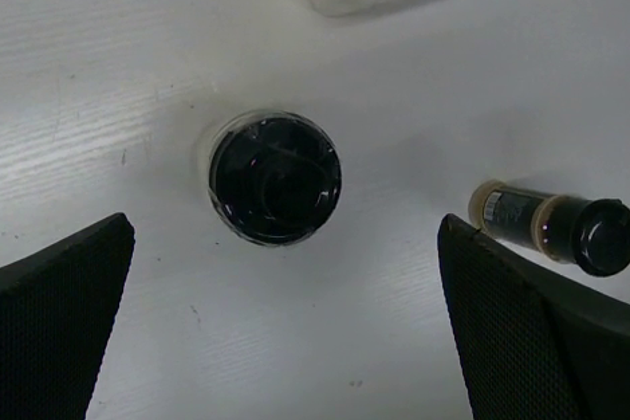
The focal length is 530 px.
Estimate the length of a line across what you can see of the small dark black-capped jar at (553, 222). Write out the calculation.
True size ≈ 3.5 cm
Opposite edges: (549, 256), (558, 195)
Size in the image = √((558 - 549)² + (256 - 195)²) = 62 px
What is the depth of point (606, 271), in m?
0.272
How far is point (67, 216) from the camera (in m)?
0.303
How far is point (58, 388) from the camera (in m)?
0.104
